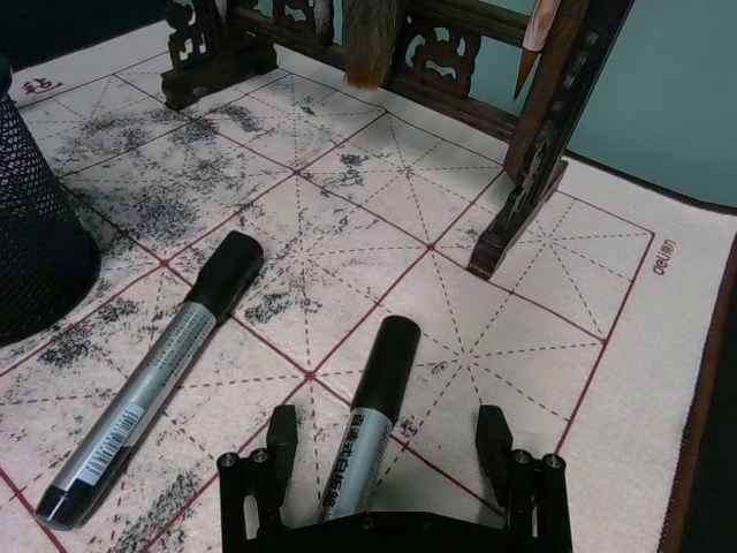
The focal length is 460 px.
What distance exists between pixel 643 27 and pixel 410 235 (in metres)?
0.179

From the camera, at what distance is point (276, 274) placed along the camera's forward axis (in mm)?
224

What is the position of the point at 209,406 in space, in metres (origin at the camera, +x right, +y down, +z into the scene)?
(-0.061, 0.051, 0.177)

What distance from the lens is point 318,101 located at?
0.338m

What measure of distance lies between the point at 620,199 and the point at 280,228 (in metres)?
0.209

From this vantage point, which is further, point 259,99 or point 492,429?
point 259,99

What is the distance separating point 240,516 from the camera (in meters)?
0.119

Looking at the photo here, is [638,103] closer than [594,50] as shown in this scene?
No

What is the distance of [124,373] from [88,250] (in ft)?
0.220

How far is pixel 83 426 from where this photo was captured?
16.9 cm

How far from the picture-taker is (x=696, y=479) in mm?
165

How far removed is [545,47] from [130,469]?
231 mm

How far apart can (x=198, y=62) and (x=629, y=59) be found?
0.280 meters

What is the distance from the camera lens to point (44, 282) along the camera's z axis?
186 millimetres

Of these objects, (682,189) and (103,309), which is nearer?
(103,309)

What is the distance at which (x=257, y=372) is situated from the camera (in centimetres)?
18.8

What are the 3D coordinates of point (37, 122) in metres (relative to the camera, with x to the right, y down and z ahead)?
(-0.218, -0.102, 0.299)

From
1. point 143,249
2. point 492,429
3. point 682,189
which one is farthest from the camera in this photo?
point 682,189

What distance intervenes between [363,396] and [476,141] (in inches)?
8.53

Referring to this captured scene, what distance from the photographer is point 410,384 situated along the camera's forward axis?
0.191m

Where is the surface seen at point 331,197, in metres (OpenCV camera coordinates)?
(-0.020, -0.046, 0.265)

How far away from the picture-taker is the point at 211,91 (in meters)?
0.335

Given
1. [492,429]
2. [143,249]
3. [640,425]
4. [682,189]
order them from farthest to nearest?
[682,189]
[143,249]
[640,425]
[492,429]
